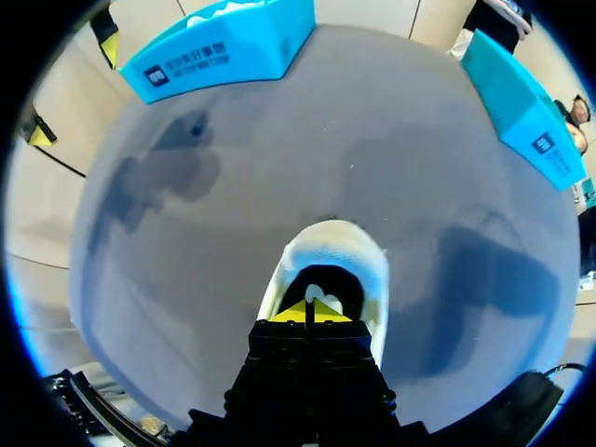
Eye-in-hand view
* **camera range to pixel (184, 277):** 18.9 cm
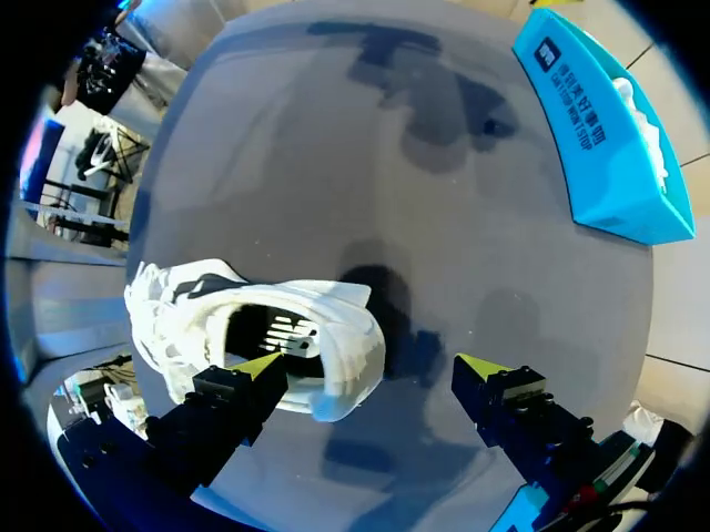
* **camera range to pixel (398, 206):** 20.9 cm
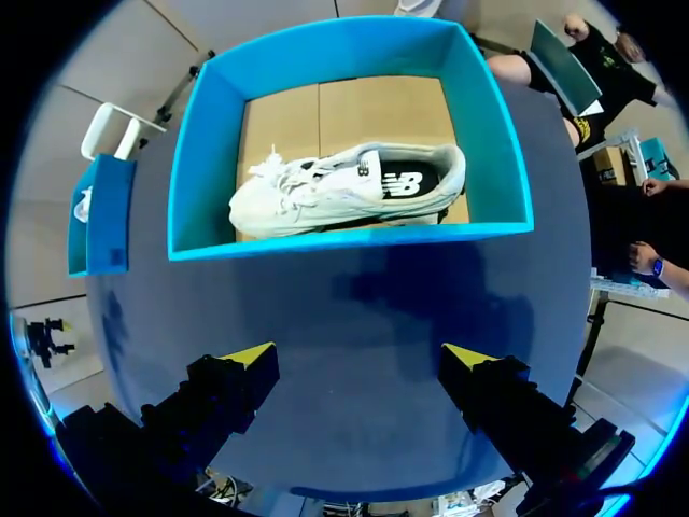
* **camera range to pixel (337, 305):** 31.7 cm
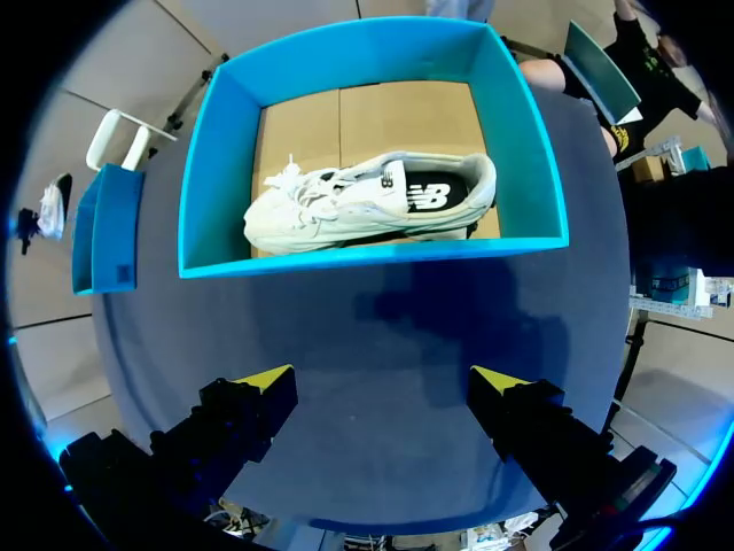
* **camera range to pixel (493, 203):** 29.4 cm
